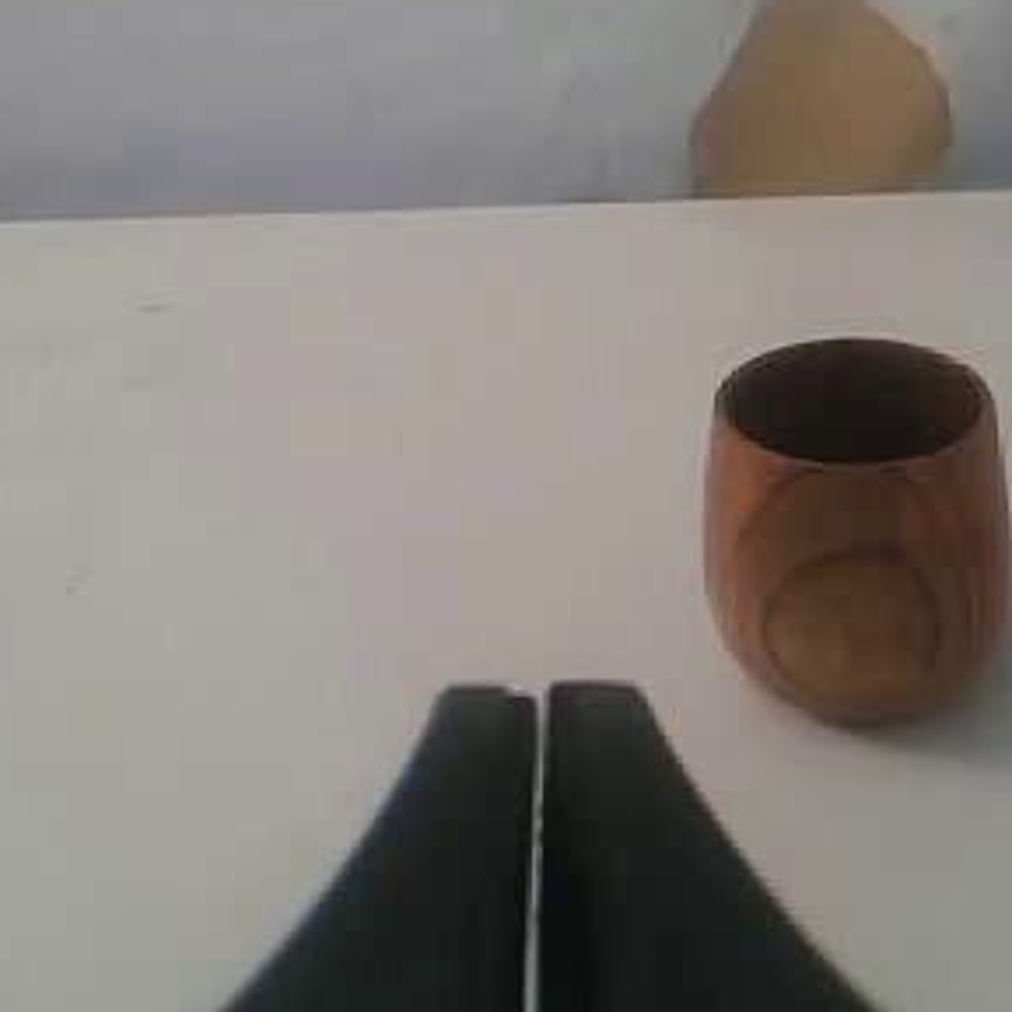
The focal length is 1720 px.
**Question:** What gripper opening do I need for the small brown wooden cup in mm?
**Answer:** 71 millimetres

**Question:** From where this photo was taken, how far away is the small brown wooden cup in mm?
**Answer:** 387 millimetres

